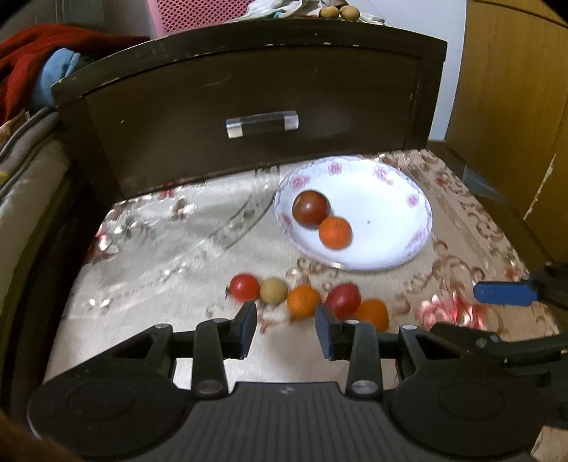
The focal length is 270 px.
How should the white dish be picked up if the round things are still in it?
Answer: Keep it level and lift it gently so nothing rolls out.
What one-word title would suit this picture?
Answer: Roundness
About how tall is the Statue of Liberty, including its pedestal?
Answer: About 93 metres
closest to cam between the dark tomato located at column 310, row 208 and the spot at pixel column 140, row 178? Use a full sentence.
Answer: In the depth comparison of the dark tomato located at column 310, row 208 and the spot at pixel column 140, row 178, the closer one is the dark tomato located at column 310, row 208.
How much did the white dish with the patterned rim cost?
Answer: Can't tell from the photo.
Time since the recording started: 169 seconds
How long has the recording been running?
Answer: It has been running for 169 seconds.
